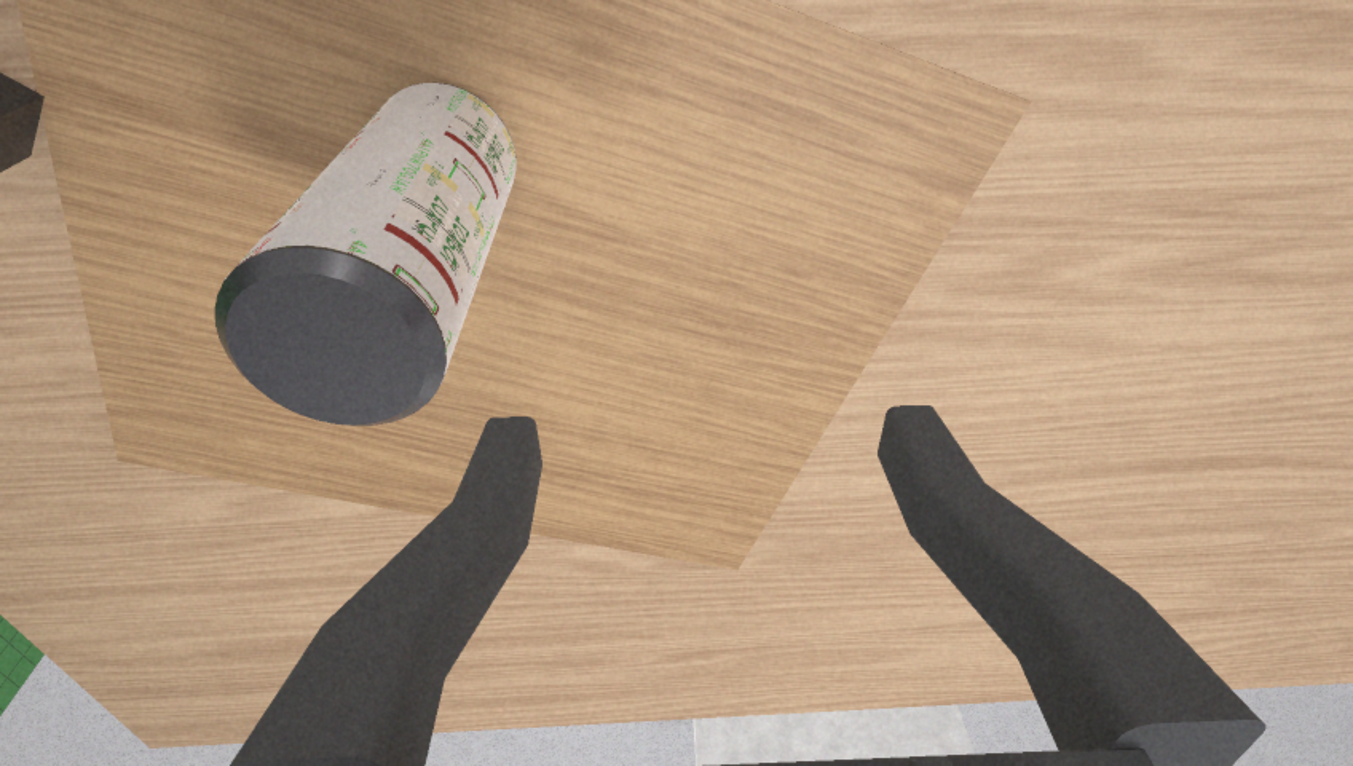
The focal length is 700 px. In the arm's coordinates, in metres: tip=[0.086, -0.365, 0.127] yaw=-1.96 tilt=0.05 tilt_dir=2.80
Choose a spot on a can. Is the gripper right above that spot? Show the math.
Can: pixel (374, 264)
Going straight down, the gripper lands at: (675, 129)
Offset right in the image: about -0.073 m
Offset up in the image: about 0.015 m (as if seen from straight overhead; perspective puts the point's pixel below the landing spot)
Image right, in the arm's axes = (cos(yaw), sin(yaw)) = (cos(-1.96), sin(-1.96)) = (-0.379, -0.925)
Image up, in the arm's axes = (-sin(yaw), cos(yaw)) = (0.925, -0.379)
Move = offset right * image right + offset up * image up = -0.073 * (-0.379, -0.925) + 0.015 * (0.925, -0.379) = (0.042, 0.062) m
New position = tip + move = (0.086, -0.365) + (0.042, 0.062) = (0.128, -0.303) m
Distance to move = sqrt(0.042^2 + 0.062^2) = 0.075 m
Lined up (within 0.02 m)? 0.075 >= 0.02, so no
